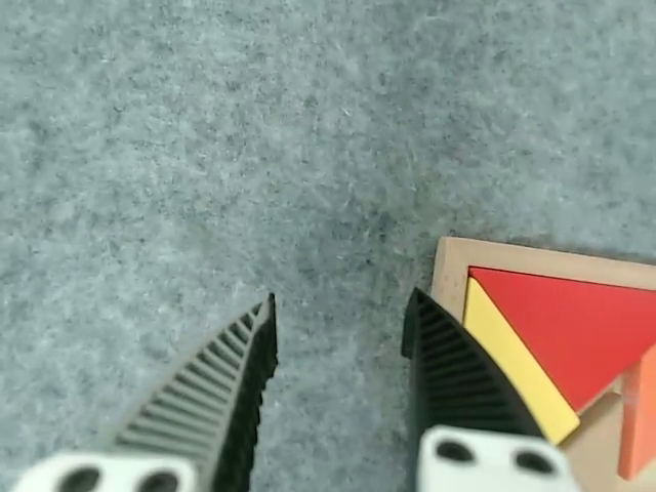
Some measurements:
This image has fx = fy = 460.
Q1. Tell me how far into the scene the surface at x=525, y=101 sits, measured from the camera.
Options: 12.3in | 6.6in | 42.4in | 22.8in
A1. 6.6in

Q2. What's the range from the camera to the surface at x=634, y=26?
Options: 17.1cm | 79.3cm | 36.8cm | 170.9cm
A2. 17.1cm

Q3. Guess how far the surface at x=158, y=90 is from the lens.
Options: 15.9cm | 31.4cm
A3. 15.9cm

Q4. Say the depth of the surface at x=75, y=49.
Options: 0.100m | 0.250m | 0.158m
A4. 0.158m

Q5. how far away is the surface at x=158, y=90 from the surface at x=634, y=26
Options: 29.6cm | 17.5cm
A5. 17.5cm

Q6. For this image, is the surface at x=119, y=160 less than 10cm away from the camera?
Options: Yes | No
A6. No

